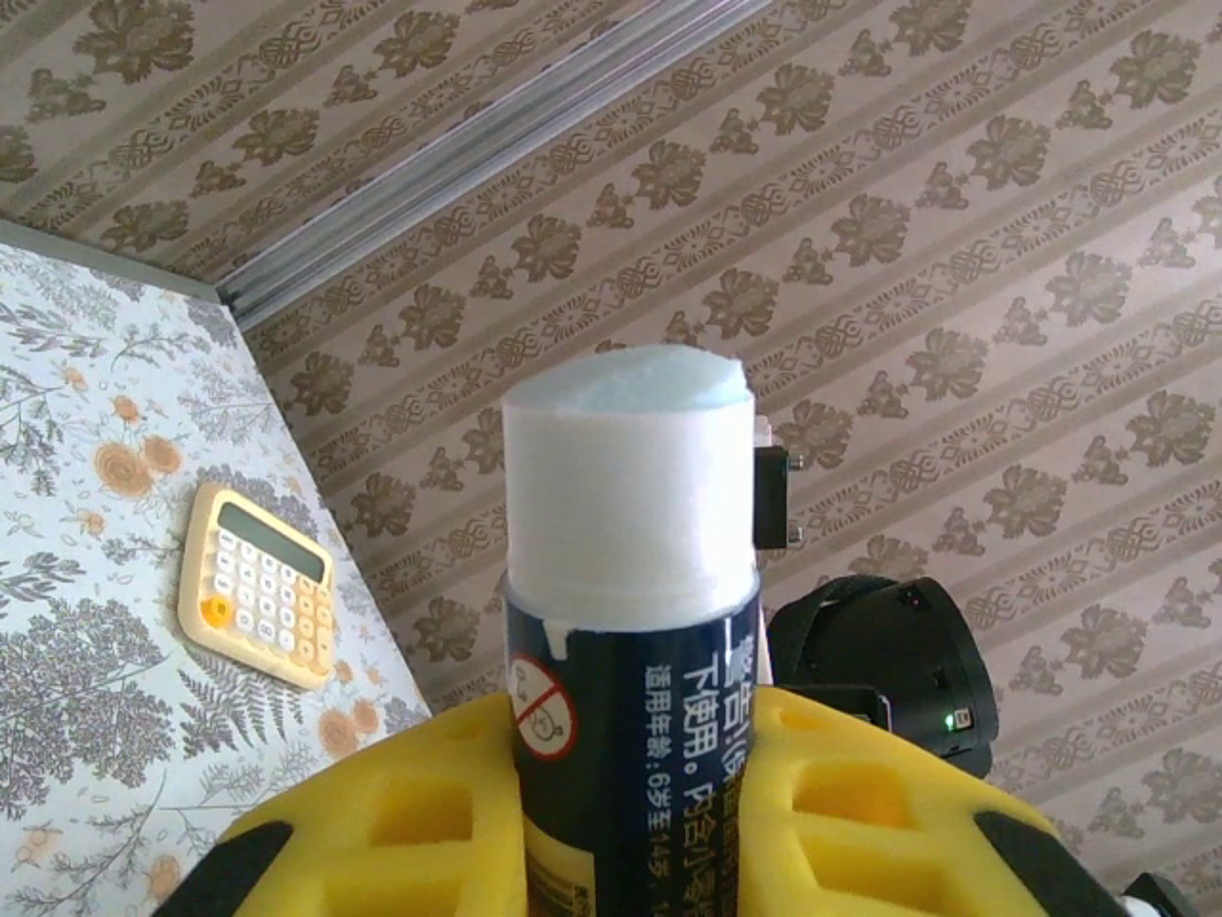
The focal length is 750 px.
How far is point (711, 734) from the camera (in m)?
0.067
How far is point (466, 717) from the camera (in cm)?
8.4
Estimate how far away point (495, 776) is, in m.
0.072
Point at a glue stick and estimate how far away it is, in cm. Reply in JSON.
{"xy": [631, 453], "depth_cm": 6.1}
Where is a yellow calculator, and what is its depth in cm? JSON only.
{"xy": [256, 577], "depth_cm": 51.8}
